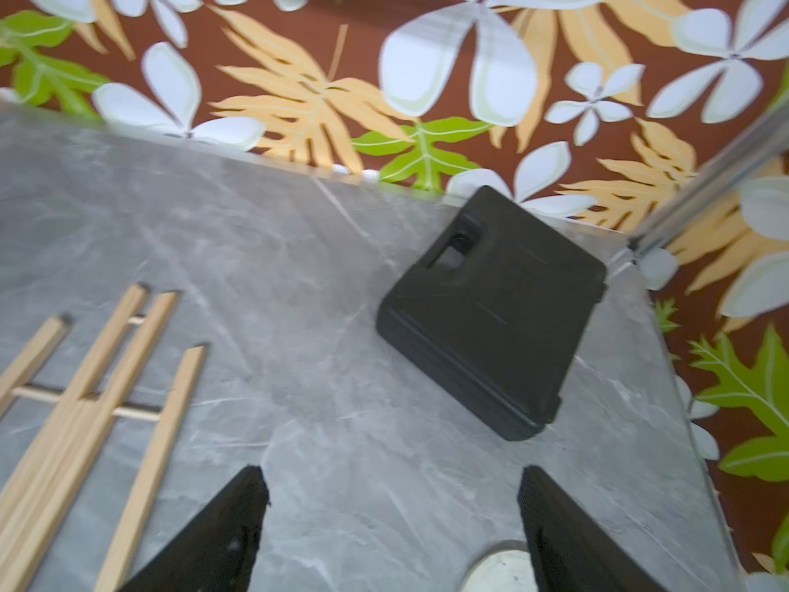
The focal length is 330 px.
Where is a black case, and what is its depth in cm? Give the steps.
Location: (484, 313)
Edges: (430, 248), (569, 364)
Size in pixels = sqrt((569 - 430)^2 + (364 - 248)^2) = 181 px
True size: about 18.5 cm
Distance = focal length * true size / size in pixels = 330 * 18.5 / 181 = 33.7 cm
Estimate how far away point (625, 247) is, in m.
0.525
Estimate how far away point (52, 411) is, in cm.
28.9
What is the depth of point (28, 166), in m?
0.396
